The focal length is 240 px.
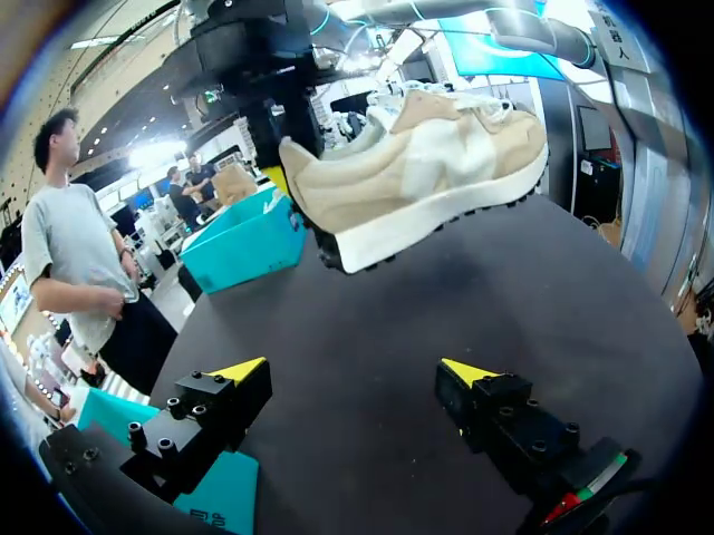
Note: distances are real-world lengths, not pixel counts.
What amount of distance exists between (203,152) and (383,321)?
7573 millimetres

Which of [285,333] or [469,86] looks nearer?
[285,333]

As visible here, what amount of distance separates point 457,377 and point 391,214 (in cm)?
12.5

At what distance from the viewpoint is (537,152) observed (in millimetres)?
151

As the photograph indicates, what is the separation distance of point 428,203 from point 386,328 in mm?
188

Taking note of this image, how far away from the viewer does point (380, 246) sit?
183mm

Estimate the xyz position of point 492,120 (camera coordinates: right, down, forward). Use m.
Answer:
(0.119, -0.132, 0.146)

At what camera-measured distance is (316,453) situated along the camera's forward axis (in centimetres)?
19.4

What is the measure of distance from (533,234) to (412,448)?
414 mm

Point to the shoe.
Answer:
(425,167)

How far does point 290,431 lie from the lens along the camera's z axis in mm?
221

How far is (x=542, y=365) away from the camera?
0.184 m

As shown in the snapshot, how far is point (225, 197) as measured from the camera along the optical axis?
6.476 feet

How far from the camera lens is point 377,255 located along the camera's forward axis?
0.609ft

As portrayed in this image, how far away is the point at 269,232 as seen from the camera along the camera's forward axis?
47.4 centimetres

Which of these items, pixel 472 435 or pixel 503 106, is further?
pixel 503 106

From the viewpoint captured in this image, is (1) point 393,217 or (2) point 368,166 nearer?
(2) point 368,166

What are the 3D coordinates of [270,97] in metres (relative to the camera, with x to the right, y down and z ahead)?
(-0.059, -0.124, 0.125)
